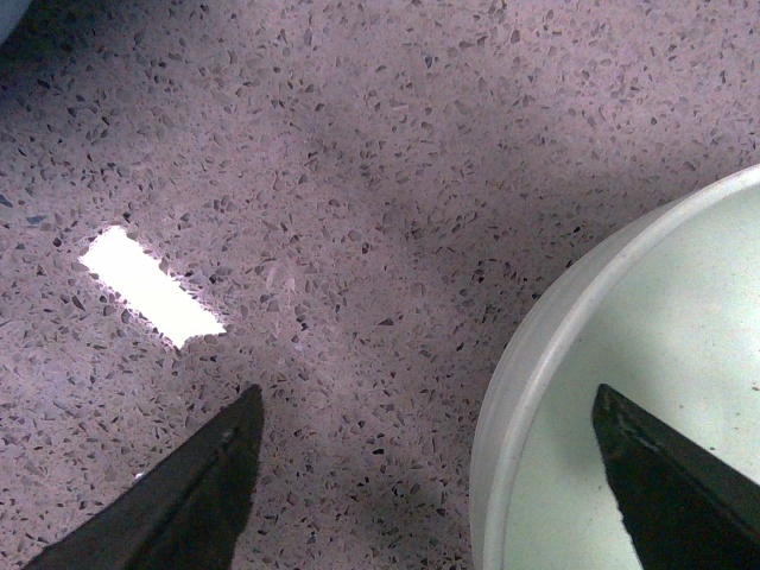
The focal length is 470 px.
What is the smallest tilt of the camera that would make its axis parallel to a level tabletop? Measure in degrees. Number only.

82

